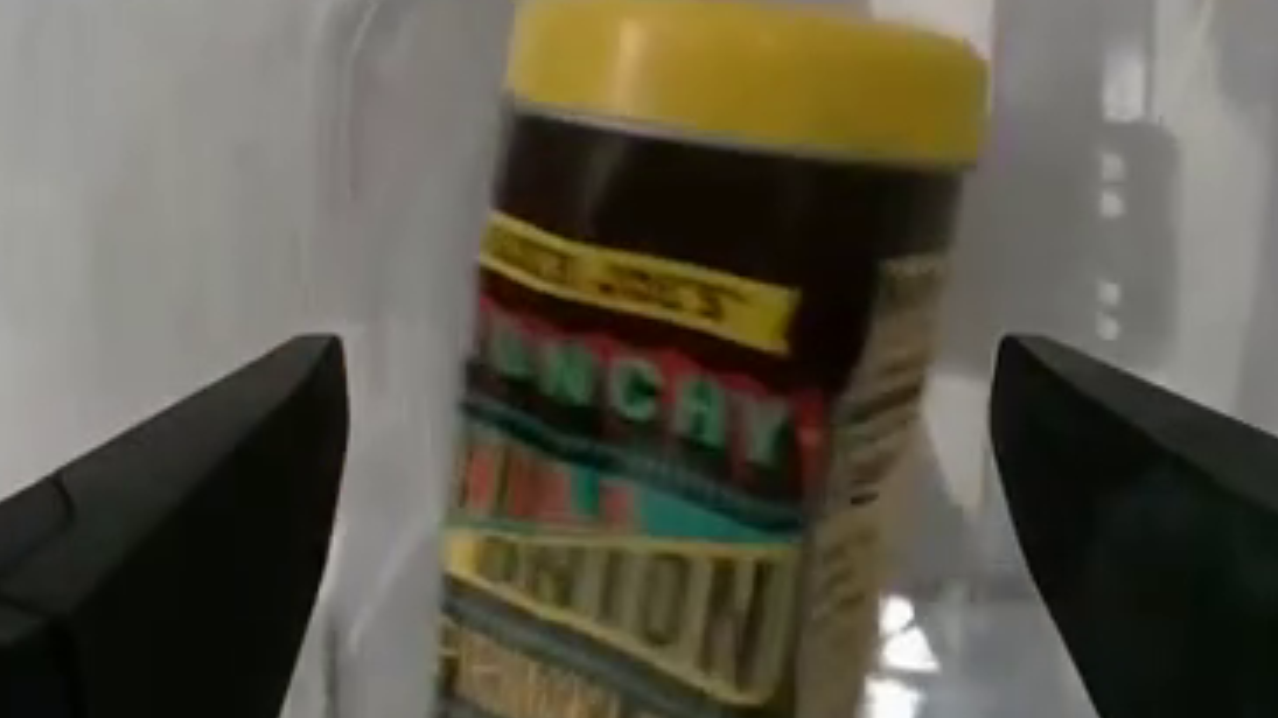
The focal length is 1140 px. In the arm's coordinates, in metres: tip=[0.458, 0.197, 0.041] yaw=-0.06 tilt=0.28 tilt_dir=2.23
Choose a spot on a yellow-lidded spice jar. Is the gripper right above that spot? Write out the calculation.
Yellow-lidded spice jar: at (716, 397)
Going straight down, the gripper lands at: (682, 393)
Error right in the picture: about 0.004 m
Error up in the picture: about 0.004 m
Picture right, in the arm's axes = (cos(yaw), sin(yaw)) = (cos(-0.06), sin(-0.06)) = (0.998, -0.060)
Picture up, in the arm's axes = (-sin(yaw), cos(yaw)) = (0.060, 0.998)
Move = error right * picture right + error up * picture up = 0.004 * (0.998, -0.060) + 0.004 * (0.060, 0.998) = (0.004, 0.004) m
Target = tip + move = (0.458, 0.197) + (0.004, 0.004) = (0.462, 0.201) m
Length of the move = sqrt(0.004^2 + 0.004^2) = 0.006 m
Lined up (within 0.02 m)? 0.006 < 0.02, so yes
